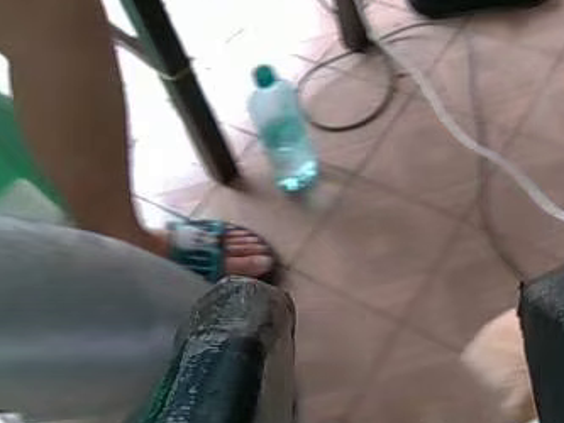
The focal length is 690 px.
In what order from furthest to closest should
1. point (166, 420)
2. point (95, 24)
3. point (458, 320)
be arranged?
1. point (458, 320)
2. point (95, 24)
3. point (166, 420)

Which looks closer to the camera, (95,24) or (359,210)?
(95,24)

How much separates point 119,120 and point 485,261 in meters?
0.484

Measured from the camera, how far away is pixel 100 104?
0.707 metres

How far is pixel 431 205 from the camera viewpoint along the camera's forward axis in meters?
0.958

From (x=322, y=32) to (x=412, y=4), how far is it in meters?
0.162

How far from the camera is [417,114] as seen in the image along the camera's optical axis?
3.472 ft

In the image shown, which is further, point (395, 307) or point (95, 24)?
point (395, 307)

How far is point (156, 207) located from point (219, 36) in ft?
1.219

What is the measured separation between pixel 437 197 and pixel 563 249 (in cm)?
19.0

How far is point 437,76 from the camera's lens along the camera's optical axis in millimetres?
1089

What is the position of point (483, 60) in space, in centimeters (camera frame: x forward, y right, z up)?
(108.1, 32.2, 24.2)

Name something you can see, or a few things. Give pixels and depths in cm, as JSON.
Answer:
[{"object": "sandal", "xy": [193, 247], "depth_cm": 95.2}, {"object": "plastic bottle", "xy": [283, 131], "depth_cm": 97.2}]

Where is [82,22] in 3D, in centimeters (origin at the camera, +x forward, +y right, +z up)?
(66.0, -17.8, 17.0)

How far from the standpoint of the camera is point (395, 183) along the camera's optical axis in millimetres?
997

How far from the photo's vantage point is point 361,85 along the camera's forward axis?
1122mm

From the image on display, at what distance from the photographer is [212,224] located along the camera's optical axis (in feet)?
3.274

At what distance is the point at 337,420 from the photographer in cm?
84.3
